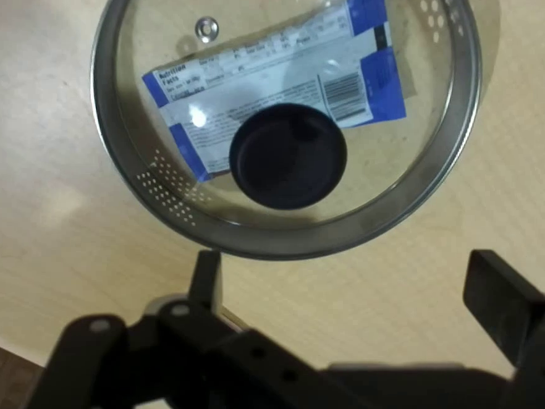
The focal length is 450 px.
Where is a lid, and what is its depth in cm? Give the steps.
Location: (367, 62)
Opposite edges: (100, 129), (469, 129)
Size in pixels = 469 - 100 = 369 px
True size ≈ 21.8 cm
Distance from the camera = focal length × true size / size in pixels = 450 × 21.8 / 369 = 26.6 cm
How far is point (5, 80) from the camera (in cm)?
27.0
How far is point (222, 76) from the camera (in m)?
0.25
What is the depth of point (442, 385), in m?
0.09
